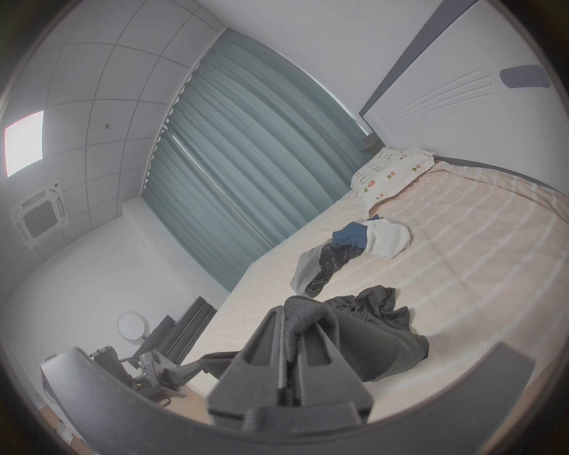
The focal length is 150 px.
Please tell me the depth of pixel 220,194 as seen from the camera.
6.5 ft
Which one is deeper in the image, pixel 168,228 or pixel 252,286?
pixel 168,228
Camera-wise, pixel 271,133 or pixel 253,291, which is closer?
pixel 253,291
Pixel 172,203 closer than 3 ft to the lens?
no
